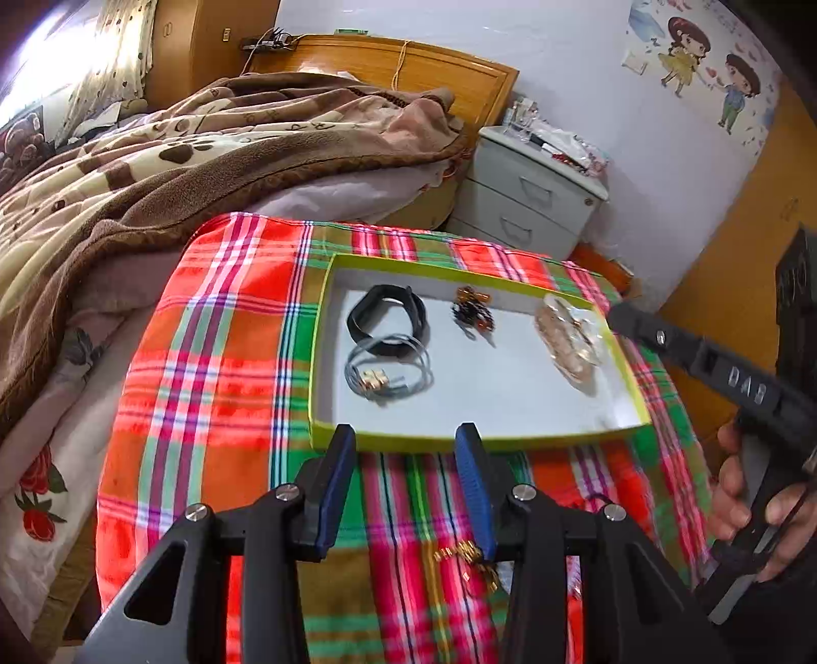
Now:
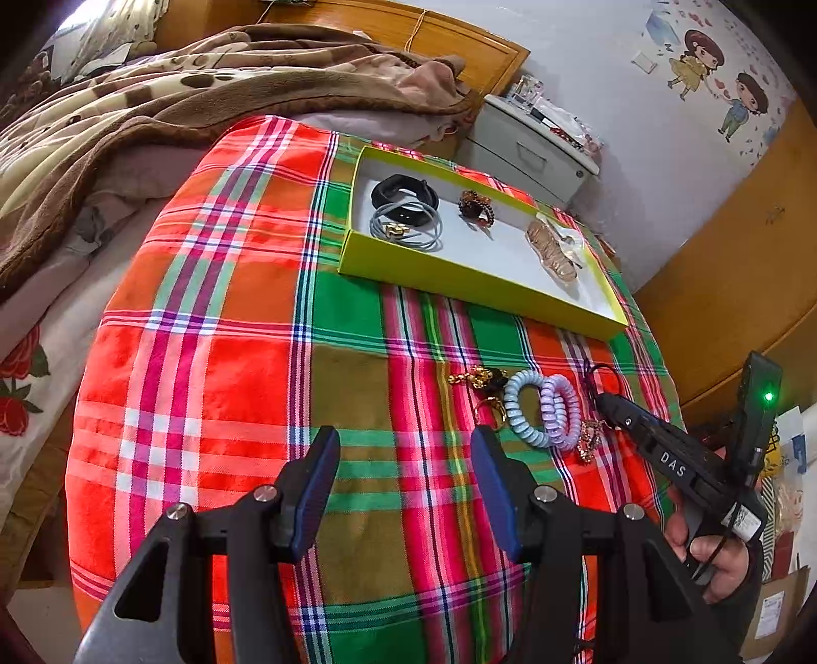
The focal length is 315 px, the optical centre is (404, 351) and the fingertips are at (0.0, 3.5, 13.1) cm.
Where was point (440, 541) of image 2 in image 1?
out of view
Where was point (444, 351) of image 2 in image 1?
[431, 525]
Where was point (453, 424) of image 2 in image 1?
[439, 599]
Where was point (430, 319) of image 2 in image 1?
[416, 489]
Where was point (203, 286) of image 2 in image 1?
[178, 477]
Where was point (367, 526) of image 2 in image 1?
out of view
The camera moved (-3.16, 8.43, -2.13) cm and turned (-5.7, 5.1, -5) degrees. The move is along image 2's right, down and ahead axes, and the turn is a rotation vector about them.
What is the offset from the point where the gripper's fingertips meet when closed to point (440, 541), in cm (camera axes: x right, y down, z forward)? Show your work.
Match in image 1: out of view, so can't triangulate
Estimated depth: about 13.3 cm
Right of the camera: about 1.8 cm
Down from the camera: about 9.3 cm
From the fingertips = (right, down, depth) - fingertips = (1.8, 9.3, 13.3) - (0.0, 3.5, 13.1) = (1.8, 5.8, 0.2) cm
Between the fingers? no
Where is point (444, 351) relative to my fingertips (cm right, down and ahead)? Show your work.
Match in image 1: (431, 525)
Lens distortion: too large to triangulate
Estimated depth: about 19.3 cm
Right of the camera = (x - centre x) * depth / focal length = (444 - 404) * 19.3 / 315 = 2.5 cm
Down from the camera = (y - centre y) * depth / focal length = (351 - 351) * 19.3 / 315 = 0.0 cm
From the fingertips = (right, down, depth) - fingertips = (2.5, 0.0, 19.3) - (0.0, 3.5, 13.1) = (2.5, -3.5, 6.2) cm
Between the fingers? no
